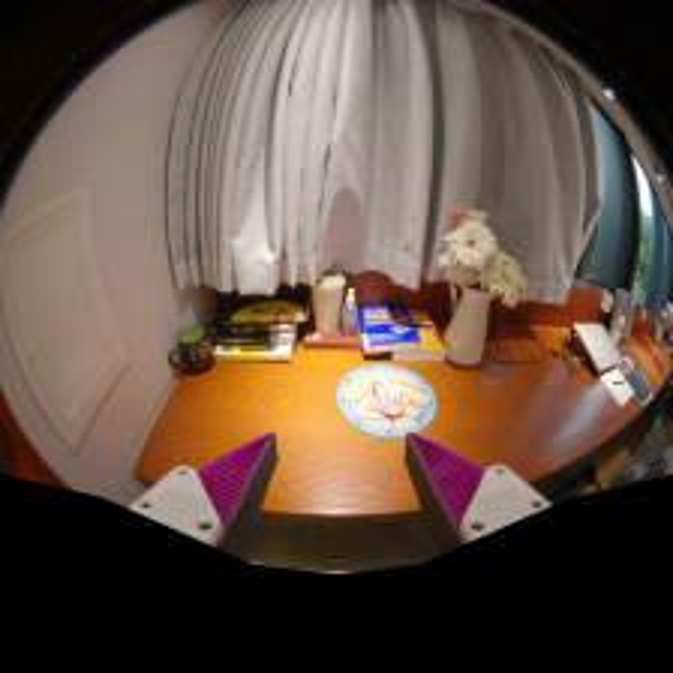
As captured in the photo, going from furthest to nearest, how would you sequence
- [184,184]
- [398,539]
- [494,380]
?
[398,539], [494,380], [184,184]

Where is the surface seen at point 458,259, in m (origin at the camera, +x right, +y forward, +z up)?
(0.247, 0.482, 0.155)

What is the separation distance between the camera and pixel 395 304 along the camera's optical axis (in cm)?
80.2

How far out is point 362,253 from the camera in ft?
2.222

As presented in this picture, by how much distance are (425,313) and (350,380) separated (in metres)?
0.362

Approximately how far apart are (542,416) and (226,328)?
862mm

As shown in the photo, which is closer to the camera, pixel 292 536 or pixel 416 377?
pixel 416 377

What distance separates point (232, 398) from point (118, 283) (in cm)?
35.3

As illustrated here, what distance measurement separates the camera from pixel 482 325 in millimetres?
603

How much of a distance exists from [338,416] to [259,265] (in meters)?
0.350

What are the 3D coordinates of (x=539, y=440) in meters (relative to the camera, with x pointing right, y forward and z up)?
(0.459, 0.422, -0.237)

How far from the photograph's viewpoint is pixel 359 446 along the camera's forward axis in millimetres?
458

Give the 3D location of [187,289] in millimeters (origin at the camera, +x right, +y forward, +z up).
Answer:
(-409, 630, 125)

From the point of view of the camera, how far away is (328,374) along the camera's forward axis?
0.626 meters

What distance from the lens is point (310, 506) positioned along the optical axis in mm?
356

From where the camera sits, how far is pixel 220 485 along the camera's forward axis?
0.296 ft

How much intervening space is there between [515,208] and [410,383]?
590 mm

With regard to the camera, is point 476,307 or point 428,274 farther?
point 428,274

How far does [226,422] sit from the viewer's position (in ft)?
1.613

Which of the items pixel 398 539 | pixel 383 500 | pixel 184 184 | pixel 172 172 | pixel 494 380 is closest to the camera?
pixel 383 500

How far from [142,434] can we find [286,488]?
335mm

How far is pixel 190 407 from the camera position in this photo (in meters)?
0.513

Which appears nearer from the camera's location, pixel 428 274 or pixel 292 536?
pixel 428 274
